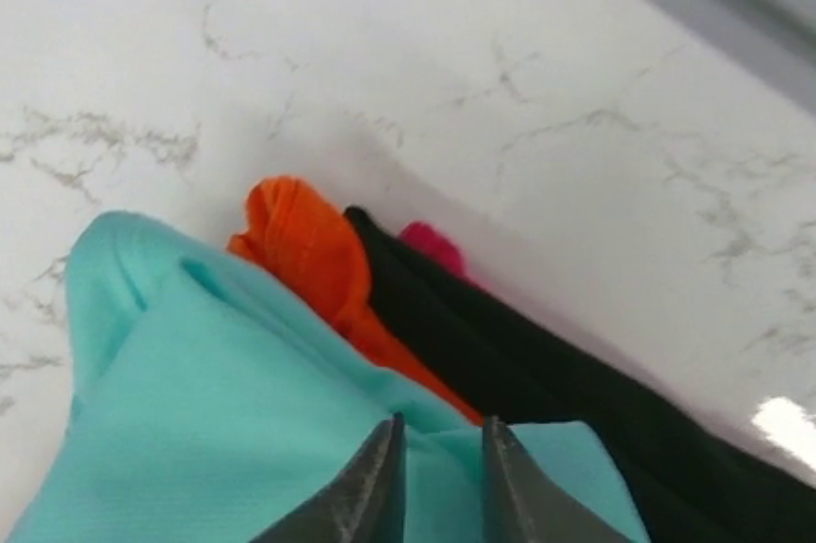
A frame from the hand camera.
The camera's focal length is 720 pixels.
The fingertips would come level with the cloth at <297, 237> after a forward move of 7.2cm.
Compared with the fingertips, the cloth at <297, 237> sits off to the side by 4.1cm left.
